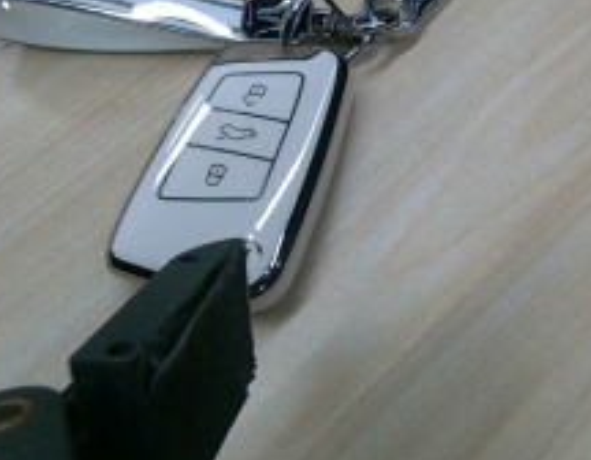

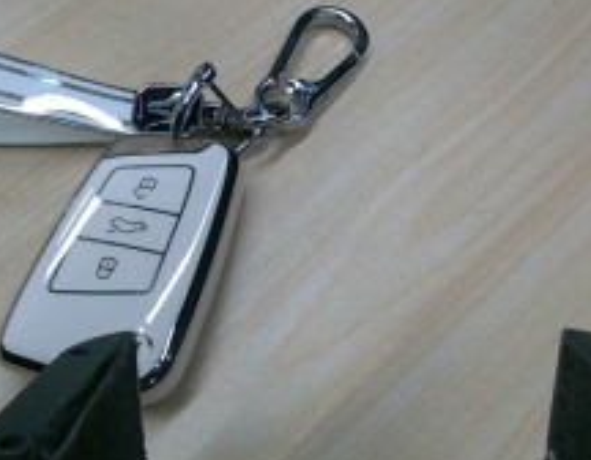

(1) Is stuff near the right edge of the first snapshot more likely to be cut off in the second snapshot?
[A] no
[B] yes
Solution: A
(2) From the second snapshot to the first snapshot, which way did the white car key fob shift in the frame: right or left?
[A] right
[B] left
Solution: A
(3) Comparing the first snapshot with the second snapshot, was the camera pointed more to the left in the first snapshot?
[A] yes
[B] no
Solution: A
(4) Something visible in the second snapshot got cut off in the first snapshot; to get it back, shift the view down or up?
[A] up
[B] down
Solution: A
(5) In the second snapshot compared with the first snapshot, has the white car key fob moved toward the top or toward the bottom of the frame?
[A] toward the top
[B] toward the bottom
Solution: B
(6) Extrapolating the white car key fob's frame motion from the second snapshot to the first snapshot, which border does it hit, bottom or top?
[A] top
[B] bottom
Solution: A
